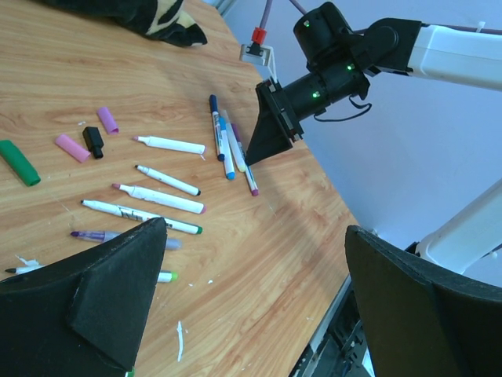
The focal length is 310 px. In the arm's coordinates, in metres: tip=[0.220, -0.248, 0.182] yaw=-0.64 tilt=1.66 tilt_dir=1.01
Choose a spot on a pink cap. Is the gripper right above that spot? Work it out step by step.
Pink cap: at (65, 141)
Spot straight below the gripper: (107, 332)
Error right in the image ≈ -0.105 m
Error up in the image ≈ 0.143 m
Image right, in the arm's axes = (cos(yaw), sin(yaw)) = (cos(-0.64), sin(-0.64)) = (0.802, -0.597)
Image up, in the arm's axes = (-sin(yaw), cos(yaw)) = (0.597, 0.802)
Move = error right × image right + error up × image up = -0.105 × (0.802, -0.597) + 0.143 × (0.597, 0.802) = (0.001, 0.177) m
New position = tip + move = (0.220, -0.248) + (0.001, 0.177) = (0.221, -0.071) m
Length of the move = √(0.001² + 0.177²) = 0.177 m
Lined up (within 0.02 m)? 0.177 ≥ 0.02, so no
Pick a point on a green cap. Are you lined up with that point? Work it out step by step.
Green cap: at (11, 153)
Spot straight below the gripper: (107, 332)
Error right in the image ≈ -0.129 m
Error up in the image ≈ 0.102 m
Image right, in the arm's axes = (cos(yaw), sin(yaw)) = (cos(-0.64), sin(-0.64)) = (0.802, -0.597)
Image up, in the arm's axes = (-sin(yaw), cos(yaw)) = (0.597, 0.802)
Move = error right × image right + error up × image up = -0.129 × (0.802, -0.597) + 0.102 × (0.597, 0.802) = (-0.043, 0.159) m
New position = tip + move = (0.220, -0.248) + (-0.043, 0.159) = (0.177, -0.089) m
Length of the move = √((-0.043)² + 0.159²) = 0.165 m
Lined up (within 0.02 m)? 0.165 ≥ 0.02, so no
